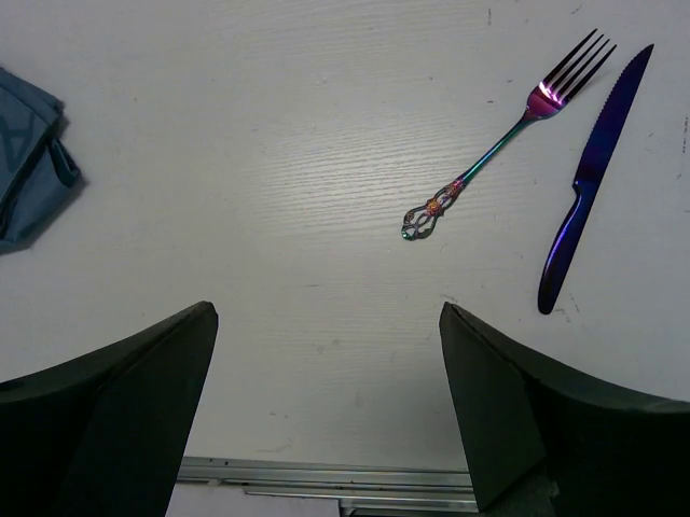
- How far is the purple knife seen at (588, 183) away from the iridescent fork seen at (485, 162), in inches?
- 3.1 in
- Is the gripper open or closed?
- Open
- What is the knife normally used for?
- Cutting food
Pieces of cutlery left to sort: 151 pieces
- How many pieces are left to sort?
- There are 151 pieces left to sort.
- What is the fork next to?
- The fork is next to the knife.
